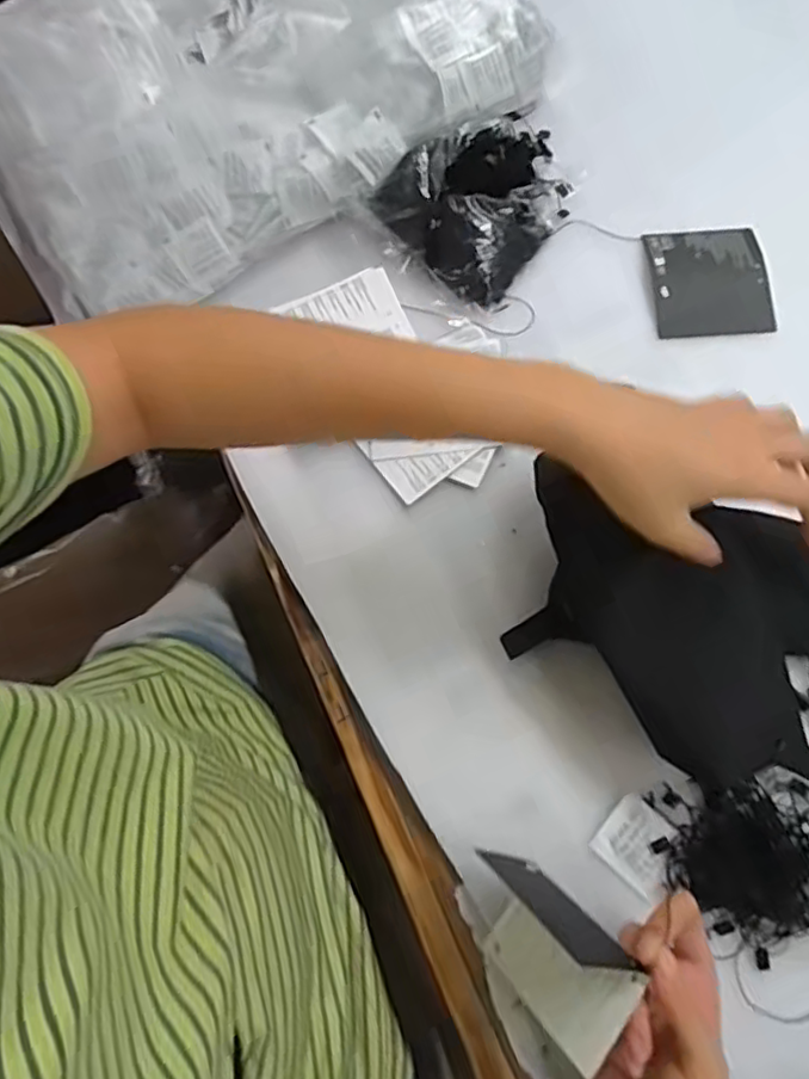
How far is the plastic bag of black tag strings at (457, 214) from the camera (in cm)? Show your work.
Opposite edges: (544, 129), (428, 276)
True size ≈ 14.6 cm
Apparent size = √((544 - 428)² + (276 - 129)²) = 187 px
Focal length ≈ 720 px
Distance = focal length · true size / apparent size = 720 · 14.6 / 187 = 56.2 cm
